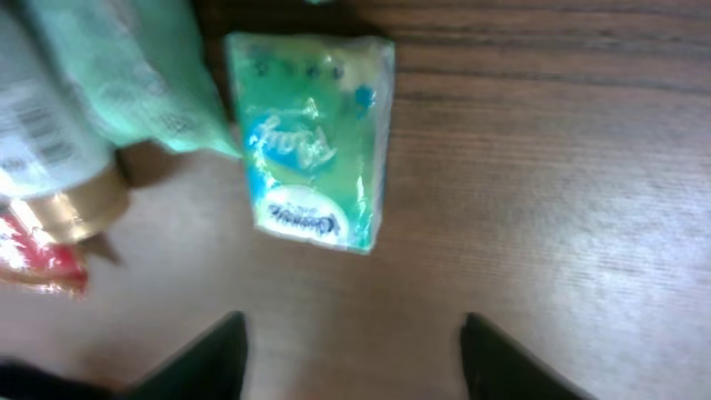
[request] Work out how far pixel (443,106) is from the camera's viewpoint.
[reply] Around 0.132 metres.
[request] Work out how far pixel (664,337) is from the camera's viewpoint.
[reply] Around 0.158 metres.
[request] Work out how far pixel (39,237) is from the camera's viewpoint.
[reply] Around 0.168 metres.
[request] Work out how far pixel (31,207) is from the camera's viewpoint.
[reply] Around 0.156 metres.
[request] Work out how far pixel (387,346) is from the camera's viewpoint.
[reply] Around 0.211 metres.
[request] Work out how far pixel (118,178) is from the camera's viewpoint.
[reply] Around 0.181 metres.
